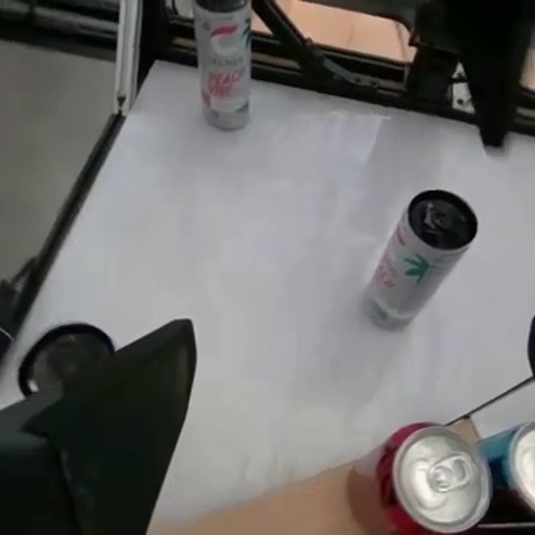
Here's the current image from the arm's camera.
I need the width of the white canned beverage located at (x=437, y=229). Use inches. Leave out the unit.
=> 2.0
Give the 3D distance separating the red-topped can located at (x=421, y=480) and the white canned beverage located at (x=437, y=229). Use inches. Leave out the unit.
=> 6.9
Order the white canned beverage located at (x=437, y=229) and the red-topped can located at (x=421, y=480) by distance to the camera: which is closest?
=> red-topped can
